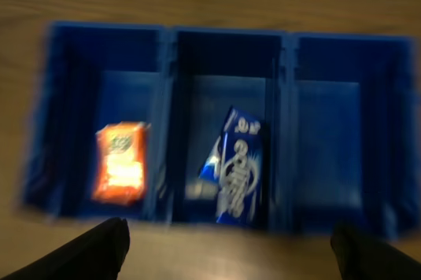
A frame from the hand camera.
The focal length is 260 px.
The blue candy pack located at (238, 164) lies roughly 5.6 in from the fingertips.
